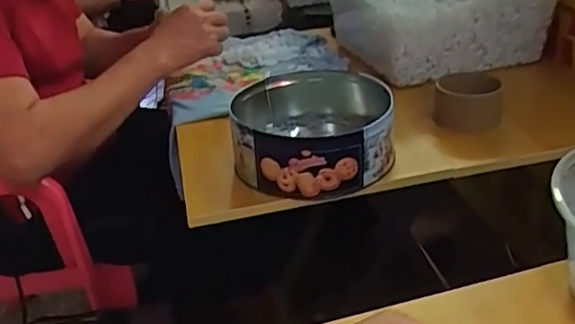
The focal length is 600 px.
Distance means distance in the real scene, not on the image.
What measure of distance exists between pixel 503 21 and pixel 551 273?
526mm

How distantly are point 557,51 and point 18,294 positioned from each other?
38.33 inches

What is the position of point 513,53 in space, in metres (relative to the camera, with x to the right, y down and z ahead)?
(0.366, -0.175, 0.970)

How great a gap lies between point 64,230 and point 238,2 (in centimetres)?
110.4

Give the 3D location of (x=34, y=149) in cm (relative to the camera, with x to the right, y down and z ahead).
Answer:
(-31.1, -1.5, 73.8)

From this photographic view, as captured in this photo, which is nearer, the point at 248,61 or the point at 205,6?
the point at 205,6

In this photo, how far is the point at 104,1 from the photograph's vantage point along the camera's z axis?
1970mm

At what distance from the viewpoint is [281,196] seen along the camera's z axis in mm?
653

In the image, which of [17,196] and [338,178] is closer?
[338,178]

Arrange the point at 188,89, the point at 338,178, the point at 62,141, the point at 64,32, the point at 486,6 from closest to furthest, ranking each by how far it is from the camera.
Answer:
the point at 338,178 → the point at 62,141 → the point at 486,6 → the point at 188,89 → the point at 64,32

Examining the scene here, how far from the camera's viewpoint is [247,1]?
1.834 m

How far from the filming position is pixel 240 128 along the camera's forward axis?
0.661 metres

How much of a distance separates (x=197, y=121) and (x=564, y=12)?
0.598m

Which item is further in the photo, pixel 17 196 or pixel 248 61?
pixel 248 61

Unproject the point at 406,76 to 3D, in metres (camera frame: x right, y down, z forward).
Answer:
(0.183, -0.131, 0.920)

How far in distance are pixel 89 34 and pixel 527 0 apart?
0.807 meters

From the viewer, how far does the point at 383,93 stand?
0.750m

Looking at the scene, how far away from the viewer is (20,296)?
1008mm

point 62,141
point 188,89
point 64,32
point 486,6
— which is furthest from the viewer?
point 64,32

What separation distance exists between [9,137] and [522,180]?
107.1cm

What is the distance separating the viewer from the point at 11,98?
72.8 centimetres

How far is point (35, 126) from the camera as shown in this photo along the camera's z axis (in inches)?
28.63

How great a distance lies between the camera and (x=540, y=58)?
0.982 metres
